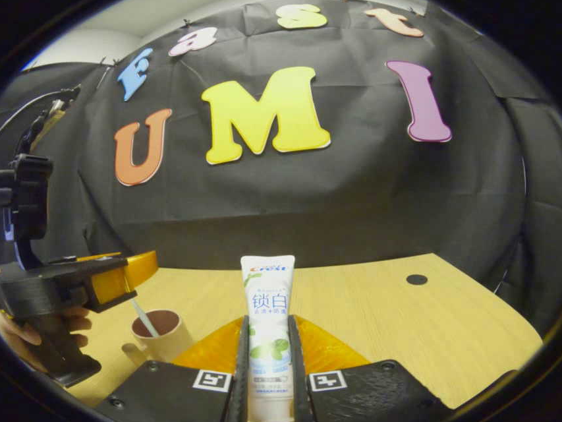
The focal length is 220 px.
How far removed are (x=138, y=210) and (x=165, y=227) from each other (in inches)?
6.31

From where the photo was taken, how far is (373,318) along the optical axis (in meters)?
0.304

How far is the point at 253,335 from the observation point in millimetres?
106

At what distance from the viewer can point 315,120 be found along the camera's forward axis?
20.27 inches

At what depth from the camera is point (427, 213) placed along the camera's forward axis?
484 millimetres

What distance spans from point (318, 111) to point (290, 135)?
110mm

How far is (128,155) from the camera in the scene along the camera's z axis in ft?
2.177

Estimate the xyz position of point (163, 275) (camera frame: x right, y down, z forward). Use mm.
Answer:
(-386, 235, 582)

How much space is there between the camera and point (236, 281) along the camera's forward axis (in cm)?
52.7

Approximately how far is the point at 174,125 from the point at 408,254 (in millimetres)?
893

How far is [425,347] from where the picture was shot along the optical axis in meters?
0.191

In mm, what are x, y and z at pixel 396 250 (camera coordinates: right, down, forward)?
(334, 122, 535)

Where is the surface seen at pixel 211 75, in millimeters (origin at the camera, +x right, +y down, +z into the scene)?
(-236, -551, 569)

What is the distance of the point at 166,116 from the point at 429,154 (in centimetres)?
85.6

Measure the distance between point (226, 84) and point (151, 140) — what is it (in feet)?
1.155

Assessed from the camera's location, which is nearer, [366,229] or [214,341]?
[214,341]

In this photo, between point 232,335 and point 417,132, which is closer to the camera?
point 232,335

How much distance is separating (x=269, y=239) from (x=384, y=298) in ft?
1.157

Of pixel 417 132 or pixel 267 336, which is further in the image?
pixel 417 132

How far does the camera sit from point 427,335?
0.215 m

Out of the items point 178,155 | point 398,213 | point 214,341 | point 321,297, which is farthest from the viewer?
point 178,155

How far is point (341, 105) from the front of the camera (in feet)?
1.607

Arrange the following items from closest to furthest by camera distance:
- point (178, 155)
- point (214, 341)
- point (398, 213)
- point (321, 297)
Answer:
1. point (214, 341)
2. point (321, 297)
3. point (398, 213)
4. point (178, 155)
